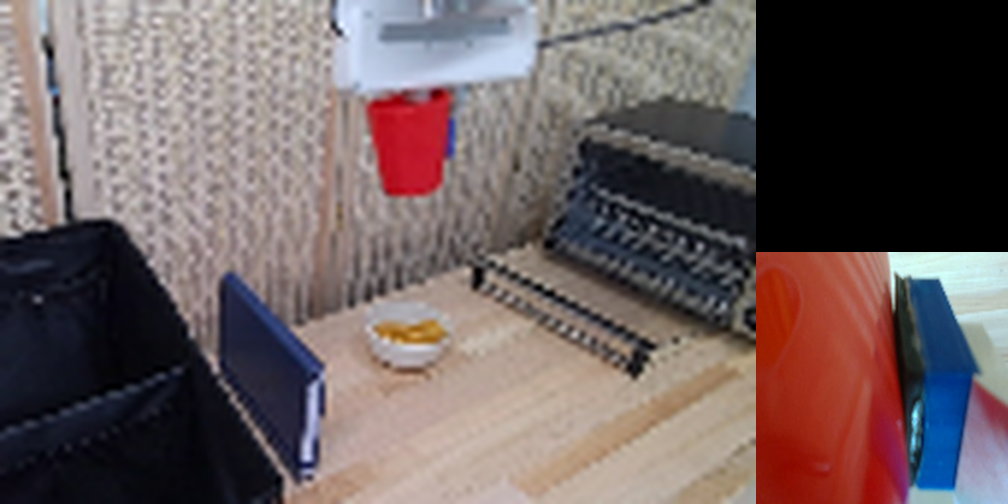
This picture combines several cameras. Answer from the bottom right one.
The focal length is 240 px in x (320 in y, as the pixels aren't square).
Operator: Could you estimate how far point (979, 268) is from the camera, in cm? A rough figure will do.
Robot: 41 cm
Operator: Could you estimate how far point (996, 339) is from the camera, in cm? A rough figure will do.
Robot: 48 cm
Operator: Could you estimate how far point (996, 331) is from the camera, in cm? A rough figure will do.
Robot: 47 cm
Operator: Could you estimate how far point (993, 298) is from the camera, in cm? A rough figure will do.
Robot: 44 cm
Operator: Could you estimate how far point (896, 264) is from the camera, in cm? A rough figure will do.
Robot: 41 cm
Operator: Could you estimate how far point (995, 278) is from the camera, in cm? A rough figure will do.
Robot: 42 cm
